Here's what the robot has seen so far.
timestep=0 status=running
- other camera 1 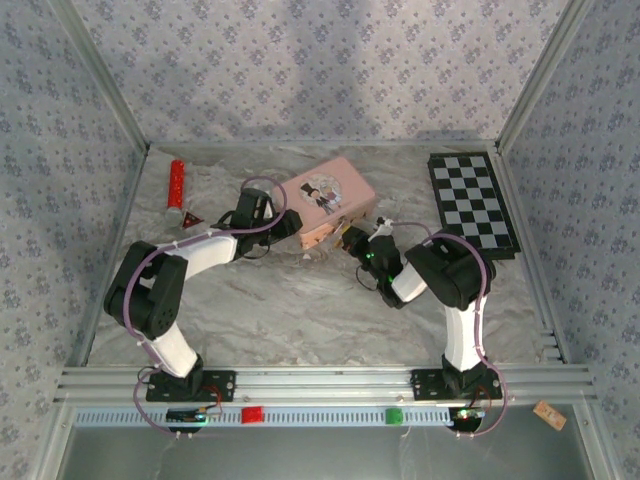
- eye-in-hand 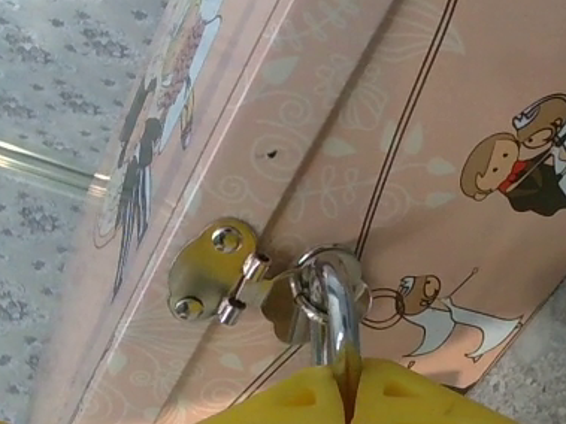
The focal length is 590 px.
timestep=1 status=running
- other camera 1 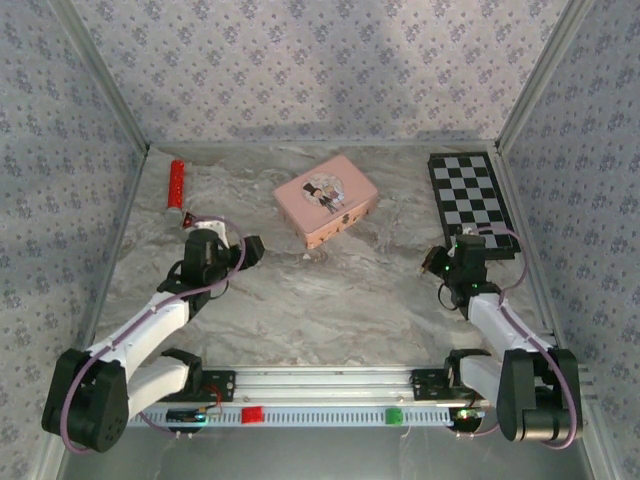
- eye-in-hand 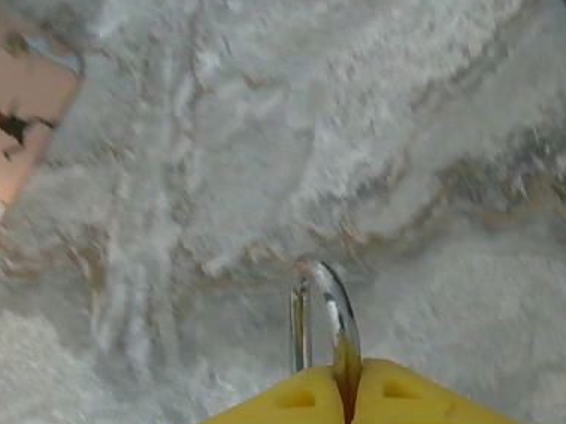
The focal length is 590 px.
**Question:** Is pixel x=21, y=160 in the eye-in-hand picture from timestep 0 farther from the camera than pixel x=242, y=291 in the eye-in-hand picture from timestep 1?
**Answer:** yes

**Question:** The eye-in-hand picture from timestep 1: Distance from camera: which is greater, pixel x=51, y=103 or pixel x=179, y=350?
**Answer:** pixel x=51, y=103

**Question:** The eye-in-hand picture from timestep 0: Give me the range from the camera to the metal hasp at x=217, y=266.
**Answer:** roughly 10.2 cm

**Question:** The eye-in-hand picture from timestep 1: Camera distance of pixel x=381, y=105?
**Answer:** roughly 18.0 cm

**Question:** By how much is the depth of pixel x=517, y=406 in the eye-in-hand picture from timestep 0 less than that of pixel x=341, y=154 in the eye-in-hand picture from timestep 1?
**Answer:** 5.7 cm

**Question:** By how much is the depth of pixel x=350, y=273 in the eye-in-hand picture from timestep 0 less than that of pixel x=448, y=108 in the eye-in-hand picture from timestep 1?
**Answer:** 5.8 cm

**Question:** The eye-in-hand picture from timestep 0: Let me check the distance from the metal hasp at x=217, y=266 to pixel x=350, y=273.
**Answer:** roughly 2.4 cm

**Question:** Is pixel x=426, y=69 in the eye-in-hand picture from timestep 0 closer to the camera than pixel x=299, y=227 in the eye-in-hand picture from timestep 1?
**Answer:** yes

